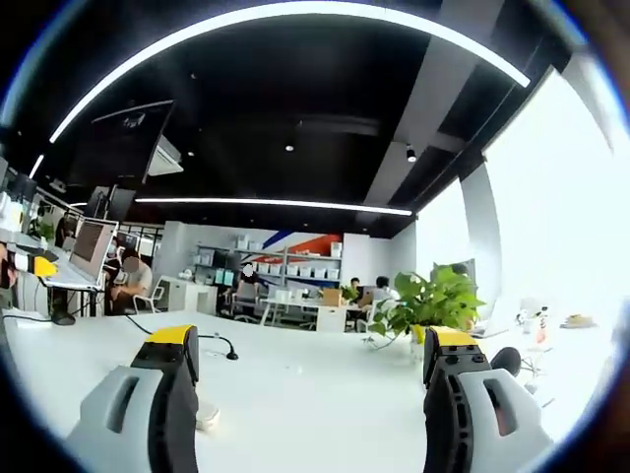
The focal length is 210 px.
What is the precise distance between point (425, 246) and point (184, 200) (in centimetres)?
531.5

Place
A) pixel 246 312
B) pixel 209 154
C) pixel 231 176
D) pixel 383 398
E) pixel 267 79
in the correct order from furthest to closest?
pixel 246 312
pixel 231 176
pixel 209 154
pixel 267 79
pixel 383 398

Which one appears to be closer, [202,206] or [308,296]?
[308,296]

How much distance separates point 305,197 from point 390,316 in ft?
12.42

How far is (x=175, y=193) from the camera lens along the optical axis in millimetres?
4186

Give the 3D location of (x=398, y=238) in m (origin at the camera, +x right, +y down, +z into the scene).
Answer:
(2.179, 0.069, 4.951)

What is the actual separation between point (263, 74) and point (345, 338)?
2473 millimetres

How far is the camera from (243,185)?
13.093 feet

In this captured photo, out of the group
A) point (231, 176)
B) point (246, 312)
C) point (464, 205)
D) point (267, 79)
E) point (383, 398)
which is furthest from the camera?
point (246, 312)

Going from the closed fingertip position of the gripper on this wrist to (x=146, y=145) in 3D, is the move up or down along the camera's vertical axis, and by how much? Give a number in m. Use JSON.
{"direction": "up", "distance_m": 0.375}

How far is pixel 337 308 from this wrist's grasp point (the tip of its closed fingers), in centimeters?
284.4

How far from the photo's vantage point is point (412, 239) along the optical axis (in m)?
4.12

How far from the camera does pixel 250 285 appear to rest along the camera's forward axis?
4.49 metres

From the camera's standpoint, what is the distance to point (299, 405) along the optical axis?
31.6 centimetres

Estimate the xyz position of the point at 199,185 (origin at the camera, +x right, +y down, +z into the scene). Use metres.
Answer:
(-2.441, -1.095, 3.957)

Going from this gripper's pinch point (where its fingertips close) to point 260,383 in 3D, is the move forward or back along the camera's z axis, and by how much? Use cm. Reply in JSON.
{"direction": "forward", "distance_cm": 26.5}

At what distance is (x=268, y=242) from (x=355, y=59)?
15.390 feet

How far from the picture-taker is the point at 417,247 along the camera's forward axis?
12.661 feet

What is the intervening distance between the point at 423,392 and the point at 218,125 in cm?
323.9

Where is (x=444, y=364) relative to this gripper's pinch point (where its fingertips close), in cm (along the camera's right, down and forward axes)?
(4.5, -0.1, -6.5)

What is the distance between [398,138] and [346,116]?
69.1cm

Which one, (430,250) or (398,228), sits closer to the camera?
(430,250)

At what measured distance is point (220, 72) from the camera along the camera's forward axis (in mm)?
1598

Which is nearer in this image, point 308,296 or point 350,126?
point 350,126

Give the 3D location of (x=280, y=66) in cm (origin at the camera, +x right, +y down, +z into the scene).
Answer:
(-32.9, -175.1, 160.3)

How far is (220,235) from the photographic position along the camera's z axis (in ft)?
17.61

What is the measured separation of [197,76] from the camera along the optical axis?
62.48 inches
